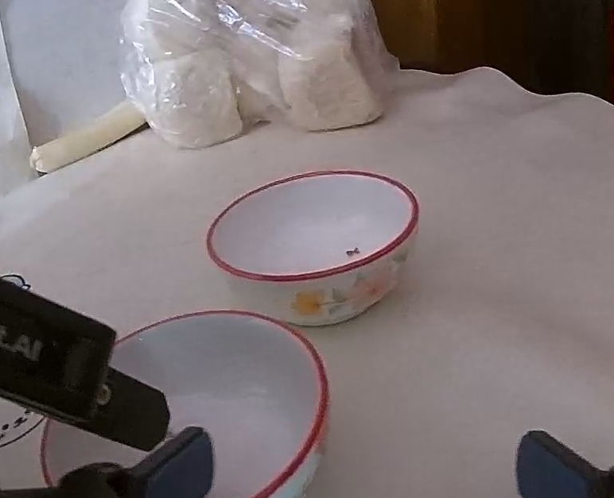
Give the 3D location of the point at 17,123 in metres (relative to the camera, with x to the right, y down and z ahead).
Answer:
(-0.236, -0.105, 0.432)

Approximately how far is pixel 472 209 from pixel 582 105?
0.568 feet

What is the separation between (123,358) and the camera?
0.185 metres

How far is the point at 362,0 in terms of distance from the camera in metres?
0.422

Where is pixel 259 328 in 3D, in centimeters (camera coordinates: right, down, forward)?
(-1.4, 2.3, 17.4)

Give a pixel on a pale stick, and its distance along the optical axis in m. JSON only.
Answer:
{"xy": [87, 140], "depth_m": 0.457}

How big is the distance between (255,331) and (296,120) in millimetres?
280

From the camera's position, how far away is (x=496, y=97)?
0.432 m

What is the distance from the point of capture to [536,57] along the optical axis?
653 millimetres

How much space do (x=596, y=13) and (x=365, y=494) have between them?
24.94 inches

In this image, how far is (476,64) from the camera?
0.574 m

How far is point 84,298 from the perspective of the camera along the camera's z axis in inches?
11.46

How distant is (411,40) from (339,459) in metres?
0.462

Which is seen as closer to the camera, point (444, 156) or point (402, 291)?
point (402, 291)

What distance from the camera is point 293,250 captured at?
275 mm

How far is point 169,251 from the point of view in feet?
1.037

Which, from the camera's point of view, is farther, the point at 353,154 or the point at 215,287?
the point at 353,154

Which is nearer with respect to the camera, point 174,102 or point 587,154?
point 587,154
